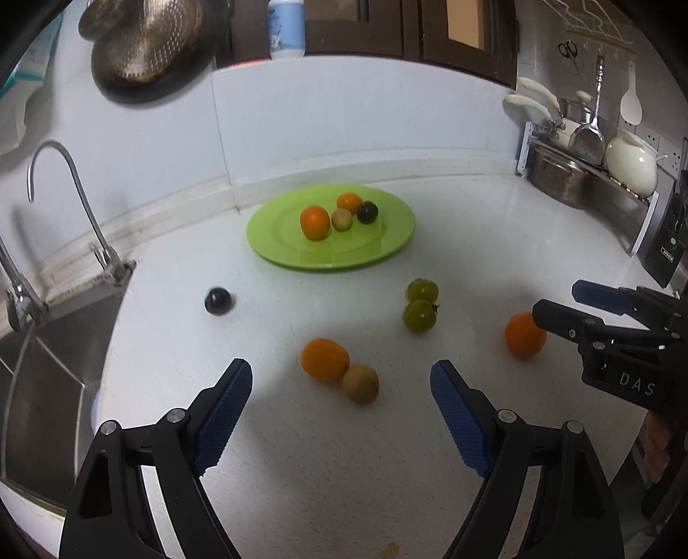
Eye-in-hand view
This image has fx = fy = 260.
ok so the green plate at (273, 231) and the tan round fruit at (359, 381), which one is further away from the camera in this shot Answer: The green plate.
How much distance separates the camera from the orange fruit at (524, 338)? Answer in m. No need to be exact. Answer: 0.18 m.
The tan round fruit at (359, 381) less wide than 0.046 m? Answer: Yes.
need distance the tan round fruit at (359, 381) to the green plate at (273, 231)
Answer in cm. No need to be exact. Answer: 24 cm.
